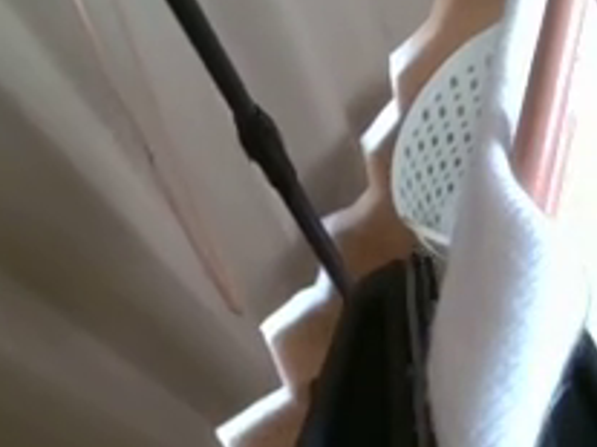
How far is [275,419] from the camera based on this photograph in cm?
154.8

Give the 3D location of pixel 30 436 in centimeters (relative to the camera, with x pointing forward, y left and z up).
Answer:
(103.3, 28.9, -23.3)

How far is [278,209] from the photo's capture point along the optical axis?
4.583 feet

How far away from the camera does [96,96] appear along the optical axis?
1.034 metres

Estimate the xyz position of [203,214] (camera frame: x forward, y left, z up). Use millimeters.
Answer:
(1252, 120, 9)

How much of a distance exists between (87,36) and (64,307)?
30.2 centimetres

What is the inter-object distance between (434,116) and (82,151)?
1.948ft

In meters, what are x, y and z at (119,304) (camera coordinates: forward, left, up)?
(1.159, 0.213, -0.100)

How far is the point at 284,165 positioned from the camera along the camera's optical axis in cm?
83.4

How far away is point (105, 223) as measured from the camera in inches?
42.44

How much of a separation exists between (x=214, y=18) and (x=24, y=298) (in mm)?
400

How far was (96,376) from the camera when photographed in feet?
3.663

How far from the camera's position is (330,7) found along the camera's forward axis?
1.443 meters

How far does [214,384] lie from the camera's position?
4.616ft

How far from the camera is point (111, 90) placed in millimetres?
1050

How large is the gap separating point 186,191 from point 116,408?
280mm
